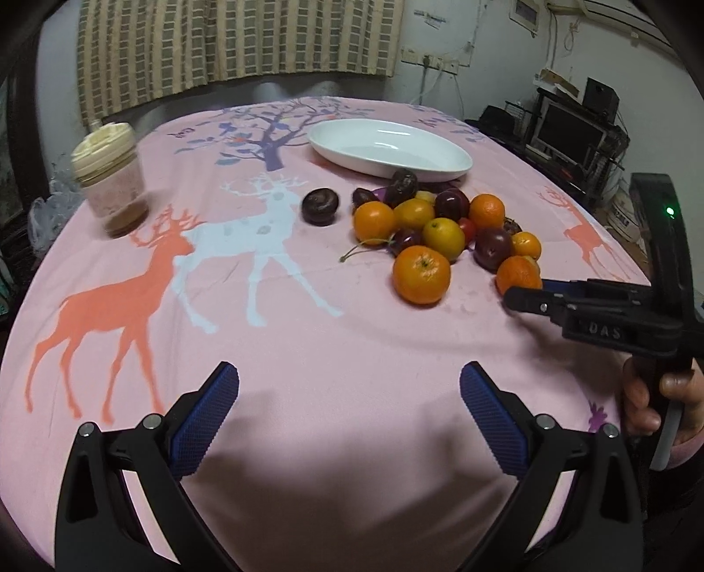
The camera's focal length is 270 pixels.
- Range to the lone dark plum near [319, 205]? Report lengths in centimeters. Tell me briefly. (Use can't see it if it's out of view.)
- Roughly 24.0 cm.
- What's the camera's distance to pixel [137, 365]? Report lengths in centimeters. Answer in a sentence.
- Pixel [137, 365] sits about 13.5 cm away.
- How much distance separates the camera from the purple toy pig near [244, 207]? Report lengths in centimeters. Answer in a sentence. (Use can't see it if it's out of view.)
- can't see it
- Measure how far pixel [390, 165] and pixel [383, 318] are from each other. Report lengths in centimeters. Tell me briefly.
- About 18.7 cm.
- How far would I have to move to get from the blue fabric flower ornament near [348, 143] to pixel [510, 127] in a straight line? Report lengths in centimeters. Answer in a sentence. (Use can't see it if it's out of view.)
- can't see it
